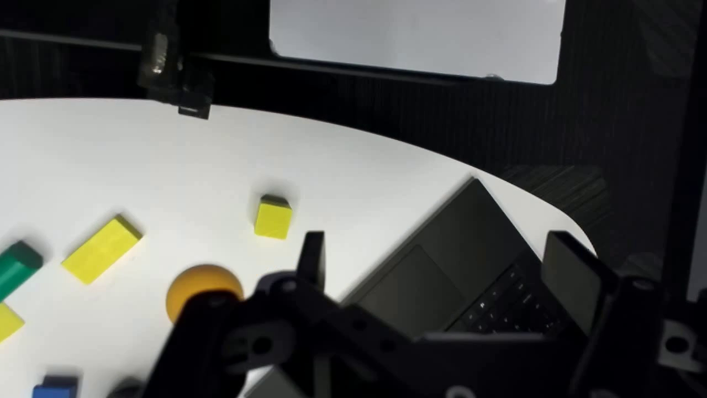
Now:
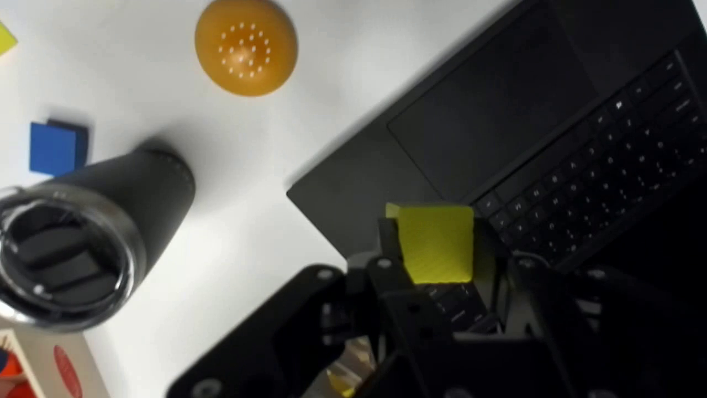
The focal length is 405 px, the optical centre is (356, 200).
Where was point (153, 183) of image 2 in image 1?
out of view
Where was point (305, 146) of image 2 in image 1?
hidden
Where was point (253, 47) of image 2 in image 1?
hidden
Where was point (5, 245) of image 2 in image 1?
out of view
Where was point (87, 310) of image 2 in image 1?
out of view
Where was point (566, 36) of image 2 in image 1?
[437, 265]
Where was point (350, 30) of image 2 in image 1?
hidden
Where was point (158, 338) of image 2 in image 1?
out of view
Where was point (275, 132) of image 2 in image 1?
hidden
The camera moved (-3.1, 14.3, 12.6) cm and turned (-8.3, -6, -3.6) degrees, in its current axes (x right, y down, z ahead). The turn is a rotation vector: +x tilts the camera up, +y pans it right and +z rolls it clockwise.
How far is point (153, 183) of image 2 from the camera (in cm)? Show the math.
Same point in image 1: out of view, so can't triangulate
Depth by eye: about 24.2 cm
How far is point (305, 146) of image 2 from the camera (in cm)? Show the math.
Same point in image 1: hidden, so can't triangulate
Depth by eye: about 32.2 cm
